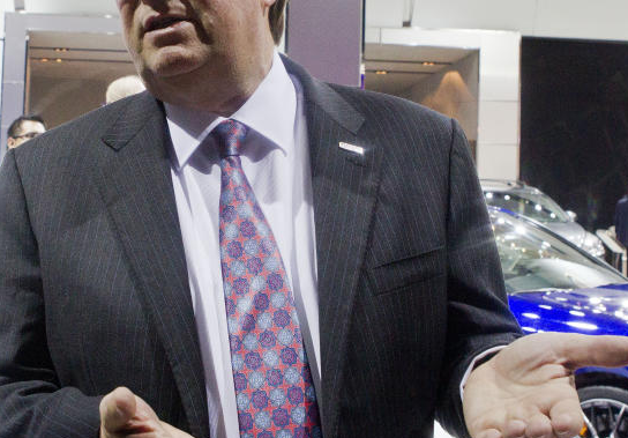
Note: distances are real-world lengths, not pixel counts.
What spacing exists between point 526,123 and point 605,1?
319cm

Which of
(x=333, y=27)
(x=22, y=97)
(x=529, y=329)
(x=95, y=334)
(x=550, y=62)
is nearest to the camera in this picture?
(x=95, y=334)

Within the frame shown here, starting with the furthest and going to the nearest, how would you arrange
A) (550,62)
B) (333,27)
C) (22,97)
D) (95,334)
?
(550,62)
(22,97)
(333,27)
(95,334)

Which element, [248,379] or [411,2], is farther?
[411,2]

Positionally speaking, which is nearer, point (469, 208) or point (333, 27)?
point (469, 208)

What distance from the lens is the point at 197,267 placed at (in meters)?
1.14

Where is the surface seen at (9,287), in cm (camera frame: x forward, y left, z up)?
(108, 41, -9)

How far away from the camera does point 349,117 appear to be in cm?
126

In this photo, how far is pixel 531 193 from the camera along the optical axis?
35.0 ft

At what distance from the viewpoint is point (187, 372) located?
1.04 metres

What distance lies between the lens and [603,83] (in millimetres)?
15775

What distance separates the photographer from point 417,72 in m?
15.2

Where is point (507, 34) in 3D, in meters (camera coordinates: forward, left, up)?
(13.43, -3.09, 2.97)

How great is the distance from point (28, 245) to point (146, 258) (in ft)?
0.60

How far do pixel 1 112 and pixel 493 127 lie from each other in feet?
25.3

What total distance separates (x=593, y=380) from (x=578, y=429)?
3.32 meters

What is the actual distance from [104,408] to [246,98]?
0.56 meters

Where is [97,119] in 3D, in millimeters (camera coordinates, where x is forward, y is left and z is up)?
(1234, 333, 152)

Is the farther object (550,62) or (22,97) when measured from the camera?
(550,62)

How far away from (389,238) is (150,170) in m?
0.35

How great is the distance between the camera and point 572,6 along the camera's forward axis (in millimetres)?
13444

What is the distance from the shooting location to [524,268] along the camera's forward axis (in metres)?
4.71

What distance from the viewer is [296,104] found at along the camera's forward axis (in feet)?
4.32
